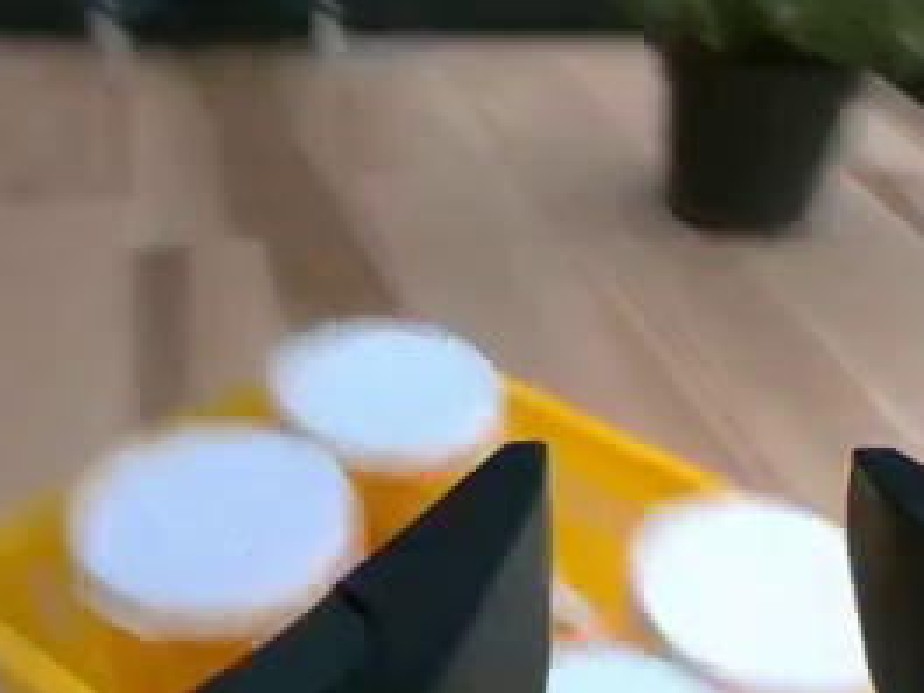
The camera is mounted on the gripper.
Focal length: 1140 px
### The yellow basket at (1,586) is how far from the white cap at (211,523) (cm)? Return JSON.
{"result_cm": 4}

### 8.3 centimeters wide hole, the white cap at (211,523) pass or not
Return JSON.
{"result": true}

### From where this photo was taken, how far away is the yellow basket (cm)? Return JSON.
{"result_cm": 19}

